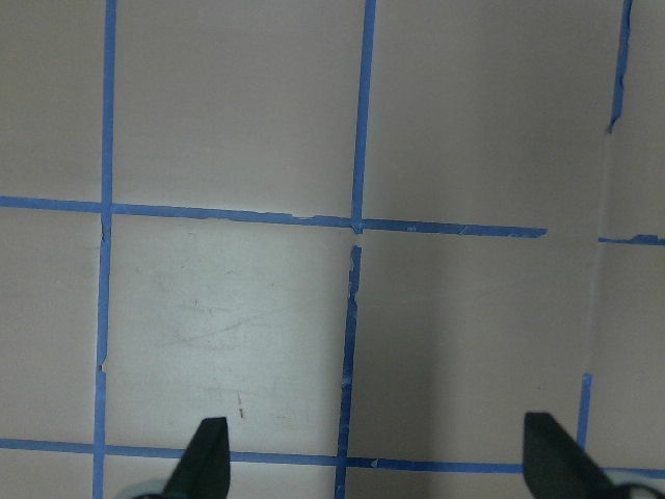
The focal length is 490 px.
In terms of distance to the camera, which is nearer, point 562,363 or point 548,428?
point 548,428

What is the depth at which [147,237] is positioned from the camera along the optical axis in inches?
17.98

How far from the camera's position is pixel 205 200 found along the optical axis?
0.45 metres

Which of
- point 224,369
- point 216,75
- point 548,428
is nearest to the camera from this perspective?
point 548,428

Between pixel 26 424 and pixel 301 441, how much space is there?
0.27 metres

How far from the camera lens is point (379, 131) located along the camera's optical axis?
1.478 ft

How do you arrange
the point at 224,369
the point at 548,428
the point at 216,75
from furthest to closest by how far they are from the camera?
the point at 224,369 > the point at 216,75 > the point at 548,428

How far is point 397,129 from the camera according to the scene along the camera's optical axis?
451mm

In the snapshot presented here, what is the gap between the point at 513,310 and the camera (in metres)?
0.47

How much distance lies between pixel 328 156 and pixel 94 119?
216mm

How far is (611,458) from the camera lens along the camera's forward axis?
495mm

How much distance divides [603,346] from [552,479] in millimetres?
416

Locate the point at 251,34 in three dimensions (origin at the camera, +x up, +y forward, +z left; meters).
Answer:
(0.192, 0.437, 0.080)

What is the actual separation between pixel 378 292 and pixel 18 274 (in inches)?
13.45

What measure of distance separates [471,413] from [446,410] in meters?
0.03

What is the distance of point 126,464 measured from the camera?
1.574ft

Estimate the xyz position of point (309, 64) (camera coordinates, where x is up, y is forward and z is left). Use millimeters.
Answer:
(167, 442, 29)

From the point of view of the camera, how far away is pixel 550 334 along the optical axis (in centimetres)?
47.7

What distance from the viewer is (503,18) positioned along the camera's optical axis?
1.446ft

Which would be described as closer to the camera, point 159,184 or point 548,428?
point 548,428

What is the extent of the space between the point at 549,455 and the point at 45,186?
1.554 ft

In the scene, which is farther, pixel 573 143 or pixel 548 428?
pixel 573 143

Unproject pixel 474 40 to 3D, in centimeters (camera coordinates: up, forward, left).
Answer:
(19.0, 44.3, -12.2)
